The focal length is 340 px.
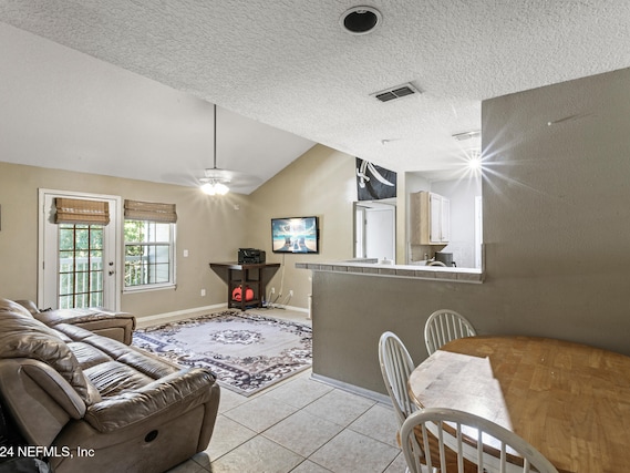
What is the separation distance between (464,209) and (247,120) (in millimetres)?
3724

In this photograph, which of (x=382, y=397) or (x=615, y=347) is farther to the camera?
(x=382, y=397)

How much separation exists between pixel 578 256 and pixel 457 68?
130cm

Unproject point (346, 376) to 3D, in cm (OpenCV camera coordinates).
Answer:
(28, 123, 295)

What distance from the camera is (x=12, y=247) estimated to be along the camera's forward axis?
442 cm

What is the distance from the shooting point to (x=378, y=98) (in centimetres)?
225

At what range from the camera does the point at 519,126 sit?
213cm

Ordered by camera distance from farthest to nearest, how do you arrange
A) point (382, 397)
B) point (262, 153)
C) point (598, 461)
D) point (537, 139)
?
point (262, 153), point (382, 397), point (537, 139), point (598, 461)

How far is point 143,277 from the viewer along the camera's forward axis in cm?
574

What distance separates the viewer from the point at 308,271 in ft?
20.0

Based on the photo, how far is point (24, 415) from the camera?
149 cm

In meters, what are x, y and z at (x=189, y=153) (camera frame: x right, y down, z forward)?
(-1.98, -1.32, 5.45)

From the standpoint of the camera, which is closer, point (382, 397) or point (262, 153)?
point (382, 397)

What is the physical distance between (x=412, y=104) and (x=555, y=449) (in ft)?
6.83

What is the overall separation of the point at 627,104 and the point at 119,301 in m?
6.18

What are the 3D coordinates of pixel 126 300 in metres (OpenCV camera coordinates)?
(-2.97, 1.02, 5.45)

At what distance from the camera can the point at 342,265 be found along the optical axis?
9.70 ft

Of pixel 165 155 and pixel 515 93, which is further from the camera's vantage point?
pixel 165 155

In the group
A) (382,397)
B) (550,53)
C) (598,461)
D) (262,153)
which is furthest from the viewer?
(262,153)

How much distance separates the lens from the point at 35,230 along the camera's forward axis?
460cm

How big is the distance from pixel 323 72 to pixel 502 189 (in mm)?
1372

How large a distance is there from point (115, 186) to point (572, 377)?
5.92m

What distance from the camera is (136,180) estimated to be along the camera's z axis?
220 inches
